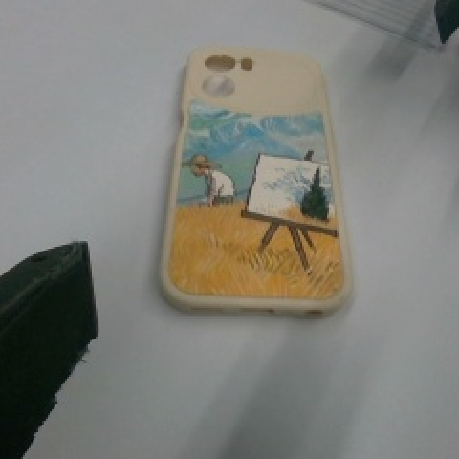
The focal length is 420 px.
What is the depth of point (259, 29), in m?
0.29
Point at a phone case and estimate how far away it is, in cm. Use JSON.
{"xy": [255, 253], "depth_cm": 17.5}
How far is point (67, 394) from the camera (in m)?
0.15
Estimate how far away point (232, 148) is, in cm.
20.7
